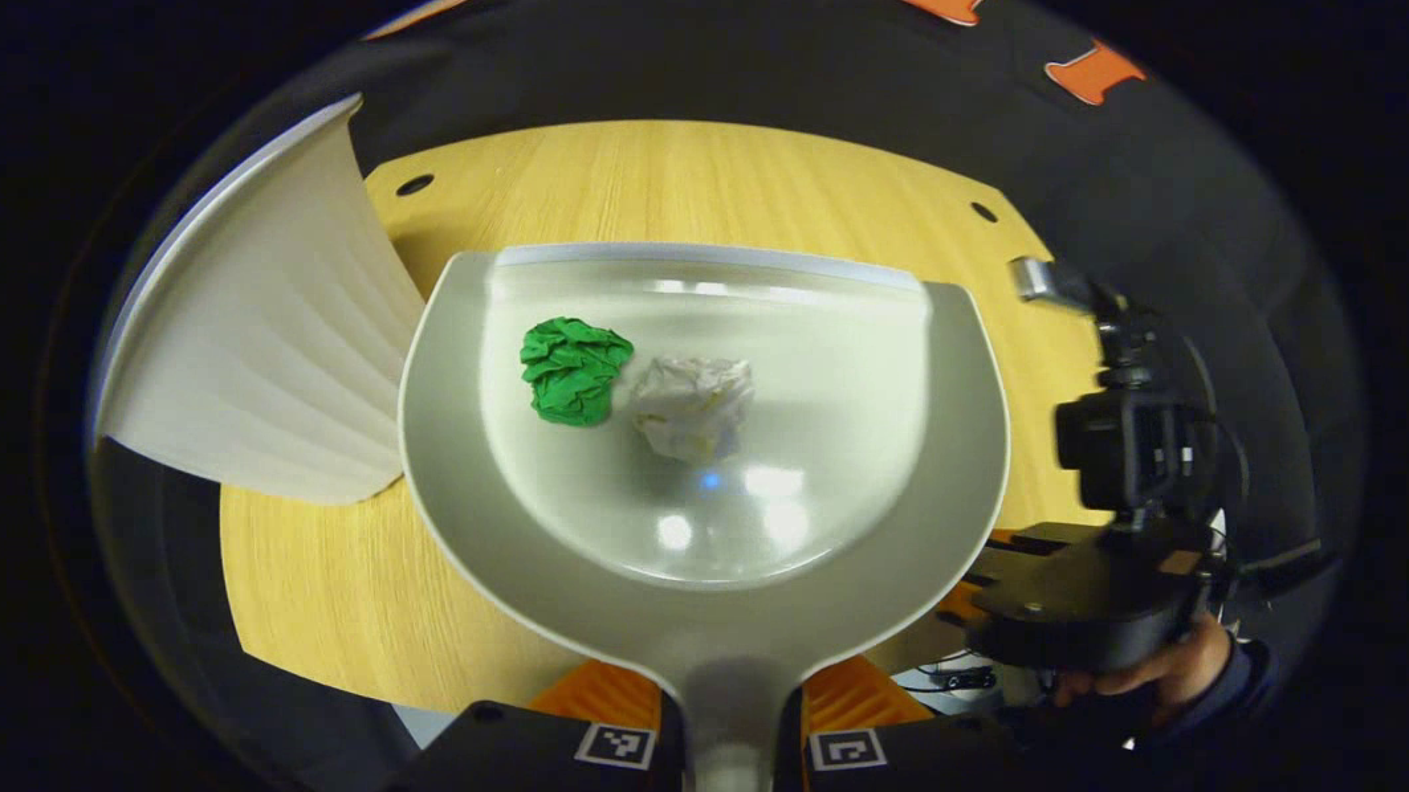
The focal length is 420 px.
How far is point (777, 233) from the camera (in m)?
0.360
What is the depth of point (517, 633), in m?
0.214
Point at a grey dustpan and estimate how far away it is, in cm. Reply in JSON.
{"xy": [451, 497], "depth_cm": 10.8}
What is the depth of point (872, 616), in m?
0.111
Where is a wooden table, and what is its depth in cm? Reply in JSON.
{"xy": [700, 179], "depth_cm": 37.3}
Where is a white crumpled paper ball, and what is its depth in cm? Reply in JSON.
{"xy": [692, 405], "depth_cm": 14.6}
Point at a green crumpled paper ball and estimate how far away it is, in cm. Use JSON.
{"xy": [575, 368], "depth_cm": 13.9}
